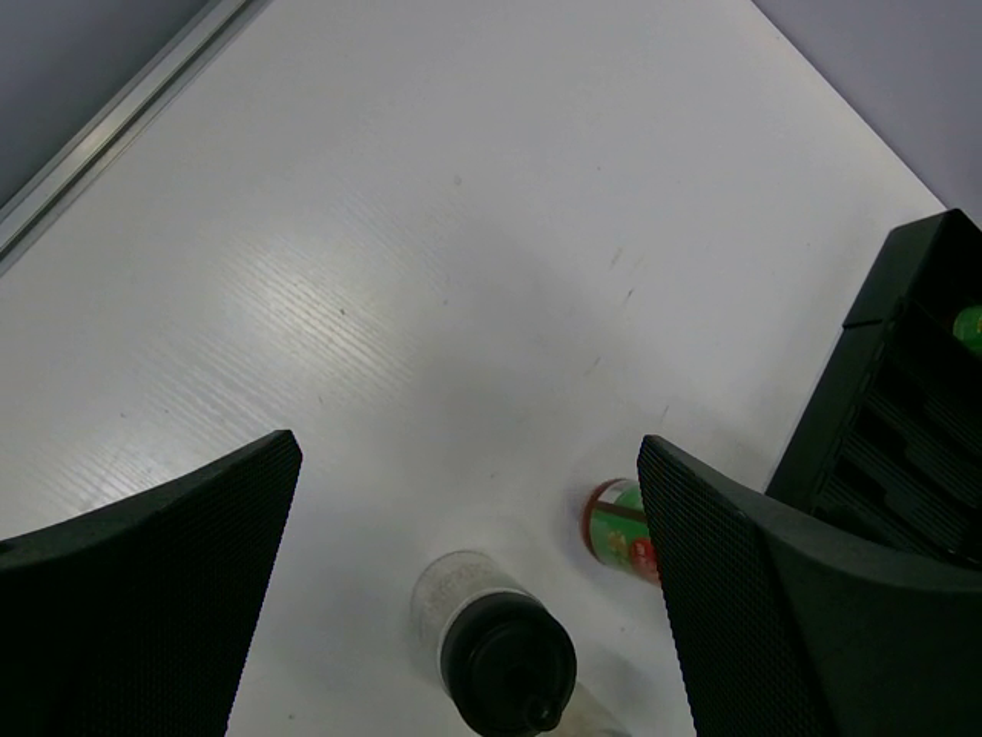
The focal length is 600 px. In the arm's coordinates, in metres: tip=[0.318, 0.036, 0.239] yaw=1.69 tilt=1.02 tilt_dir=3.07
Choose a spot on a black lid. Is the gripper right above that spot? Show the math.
Black lid: pixel (507, 656)
Going straight down, the gripper lands at: (372, 438)
Error right in the picture ≈ 0.053 m
Error up in the picture ≈ -0.097 m
Picture right, in the arm's axes = (cos(yaw), sin(yaw)) = (cos(1.69), sin(1.69)) = (-0.119, 0.993)
Picture up, in the arm's axes = (-sin(yaw), cos(yaw)) = (-0.993, -0.119)
Move = error right × picture right + error up × picture up = 0.053 × (-0.119, 0.993) + (-0.097) × (-0.993, -0.119) = (0.090, 0.064) m
Target = tip + move = (0.318, 0.036) + (0.090, 0.064) = (0.408, 0.100) m
Length of the move = √(0.090² + 0.064²) = 0.110 m
Lined up (within 0.02 m)? 0.110 ≥ 0.02, so no
